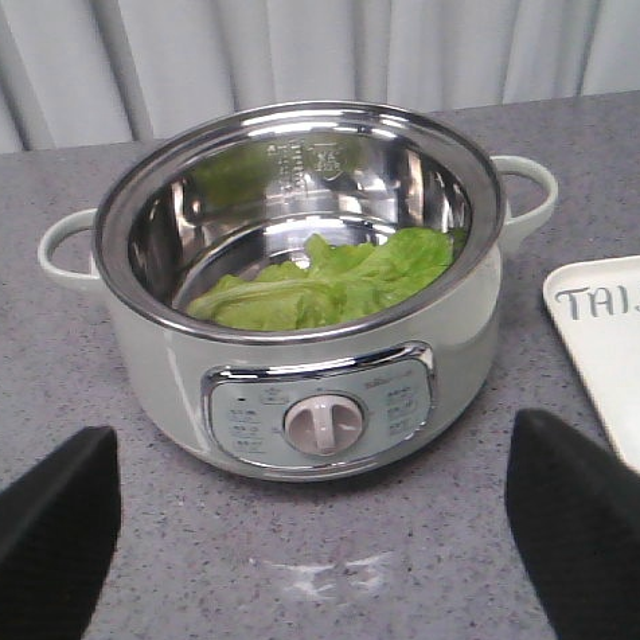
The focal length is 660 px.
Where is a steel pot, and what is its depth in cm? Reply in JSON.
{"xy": [163, 363], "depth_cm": 33.9}
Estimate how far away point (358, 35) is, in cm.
69.6
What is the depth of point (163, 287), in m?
0.437
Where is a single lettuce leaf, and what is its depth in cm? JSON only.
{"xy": [338, 276], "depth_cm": 42.4}
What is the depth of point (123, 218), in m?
0.402
